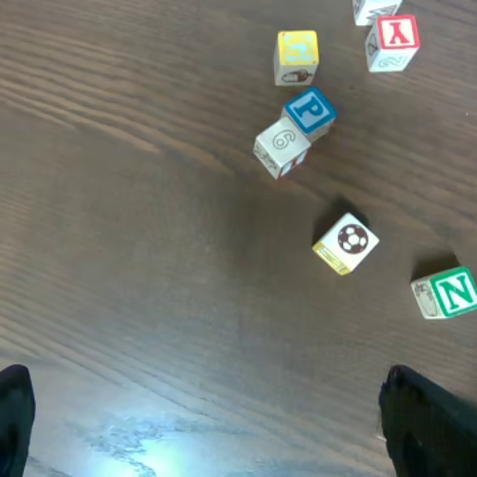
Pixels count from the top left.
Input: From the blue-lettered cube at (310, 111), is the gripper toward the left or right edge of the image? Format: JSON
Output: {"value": "left"}
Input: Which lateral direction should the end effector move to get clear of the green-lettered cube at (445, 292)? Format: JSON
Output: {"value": "left"}
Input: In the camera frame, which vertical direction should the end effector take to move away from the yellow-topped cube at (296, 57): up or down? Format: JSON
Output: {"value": "down"}
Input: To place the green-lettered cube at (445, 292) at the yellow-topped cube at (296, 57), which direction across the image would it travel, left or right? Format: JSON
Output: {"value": "left"}
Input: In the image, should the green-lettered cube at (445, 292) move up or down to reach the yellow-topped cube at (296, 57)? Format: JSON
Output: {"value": "up"}
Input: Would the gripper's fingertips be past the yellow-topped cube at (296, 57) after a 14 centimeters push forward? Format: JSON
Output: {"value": false}
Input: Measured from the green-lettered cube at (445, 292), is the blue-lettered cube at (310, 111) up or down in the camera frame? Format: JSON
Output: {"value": "up"}
